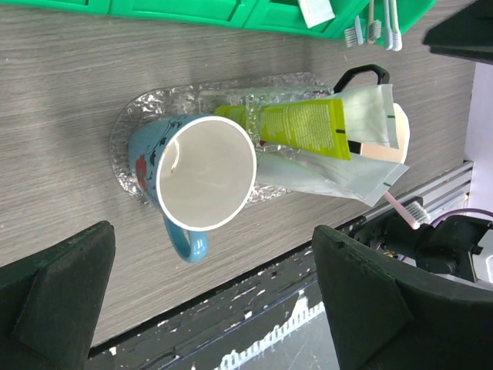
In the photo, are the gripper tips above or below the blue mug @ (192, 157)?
below
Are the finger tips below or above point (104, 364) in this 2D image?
above
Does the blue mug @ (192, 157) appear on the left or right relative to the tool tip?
left
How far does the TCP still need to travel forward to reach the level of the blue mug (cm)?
13.8
